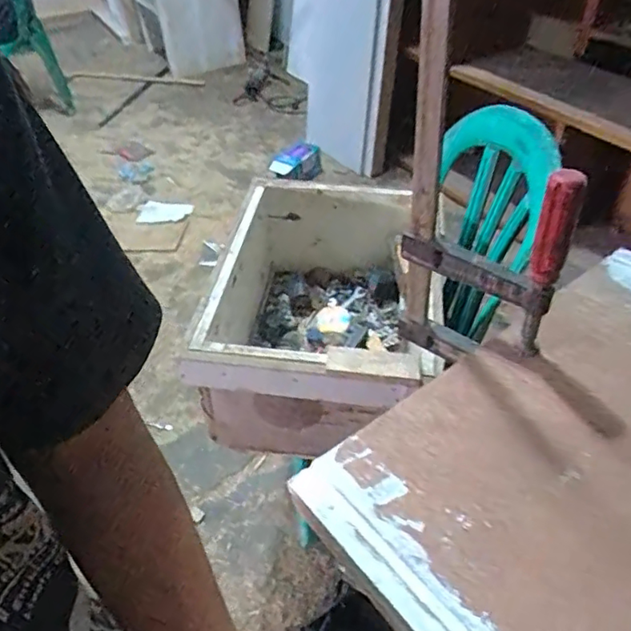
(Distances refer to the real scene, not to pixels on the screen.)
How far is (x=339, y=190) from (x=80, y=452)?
860 millimetres

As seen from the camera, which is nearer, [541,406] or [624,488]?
[624,488]

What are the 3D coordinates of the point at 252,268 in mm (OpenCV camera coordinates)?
(-134, -100, 1203)

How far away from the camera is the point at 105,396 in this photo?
350 millimetres

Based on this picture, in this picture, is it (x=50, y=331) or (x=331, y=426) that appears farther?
(x=331, y=426)

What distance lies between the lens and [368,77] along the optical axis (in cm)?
179.8

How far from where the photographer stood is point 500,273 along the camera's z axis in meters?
0.550

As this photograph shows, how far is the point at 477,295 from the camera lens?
922 millimetres

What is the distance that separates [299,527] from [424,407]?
0.835 metres

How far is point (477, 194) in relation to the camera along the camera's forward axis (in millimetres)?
1952

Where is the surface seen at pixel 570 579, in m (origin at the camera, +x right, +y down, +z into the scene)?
(0.187, 0.193, 0.412)

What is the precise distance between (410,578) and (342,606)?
653 mm

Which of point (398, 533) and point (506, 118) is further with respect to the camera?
point (506, 118)

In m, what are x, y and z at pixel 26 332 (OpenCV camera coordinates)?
(-0.171, 0.010, 0.332)

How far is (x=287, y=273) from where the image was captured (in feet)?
3.909

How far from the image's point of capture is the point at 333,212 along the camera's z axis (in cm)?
111.7

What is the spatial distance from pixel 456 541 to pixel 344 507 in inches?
3.56

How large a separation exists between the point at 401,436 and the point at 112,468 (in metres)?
0.257

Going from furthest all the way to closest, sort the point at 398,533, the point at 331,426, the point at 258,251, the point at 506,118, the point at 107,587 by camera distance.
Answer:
the point at 258,251 → the point at 506,118 → the point at 331,426 → the point at 398,533 → the point at 107,587

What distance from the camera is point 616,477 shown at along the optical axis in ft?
1.535

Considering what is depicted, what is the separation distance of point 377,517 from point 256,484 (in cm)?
97.0

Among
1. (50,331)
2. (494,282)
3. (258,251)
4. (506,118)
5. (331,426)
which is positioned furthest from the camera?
(258,251)

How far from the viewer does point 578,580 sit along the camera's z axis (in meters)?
0.411
